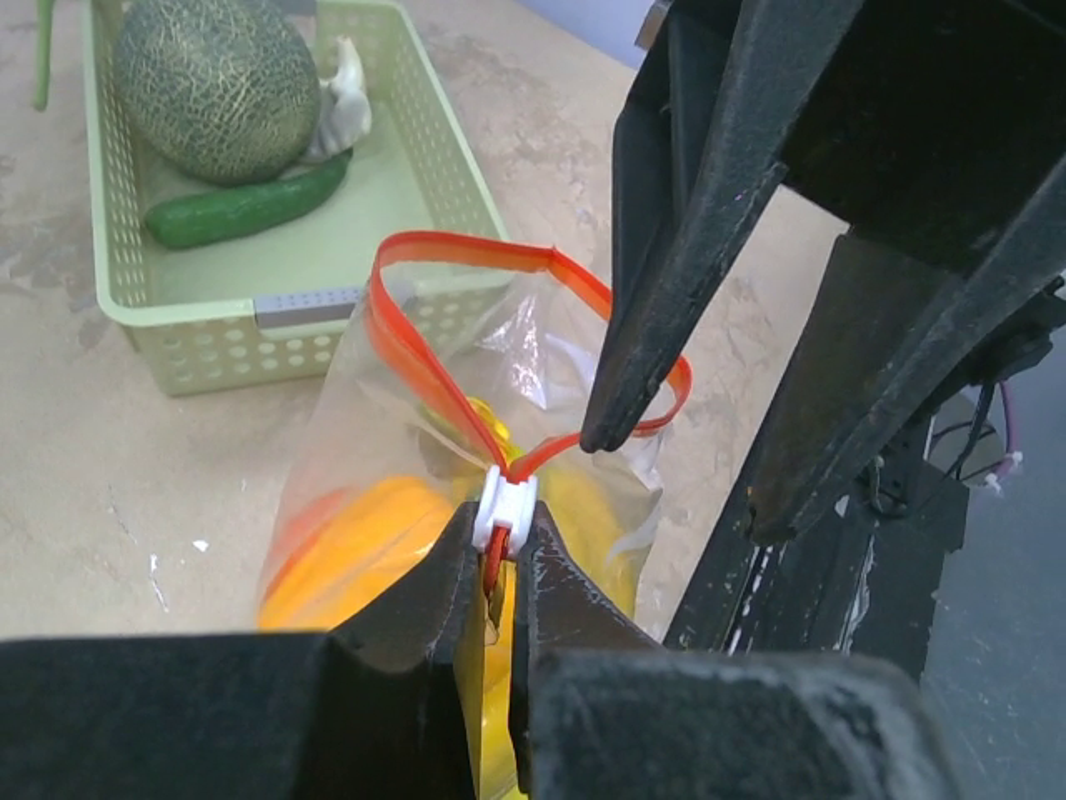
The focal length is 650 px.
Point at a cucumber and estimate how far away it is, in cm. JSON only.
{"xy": [194, 220], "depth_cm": 40.2}
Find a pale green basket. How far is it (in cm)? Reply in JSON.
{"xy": [245, 312], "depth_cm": 31.0}
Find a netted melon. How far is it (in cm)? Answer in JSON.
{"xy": [217, 82], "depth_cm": 36.4}
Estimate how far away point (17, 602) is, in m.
0.293
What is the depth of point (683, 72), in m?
0.114
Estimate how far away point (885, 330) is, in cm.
9.7
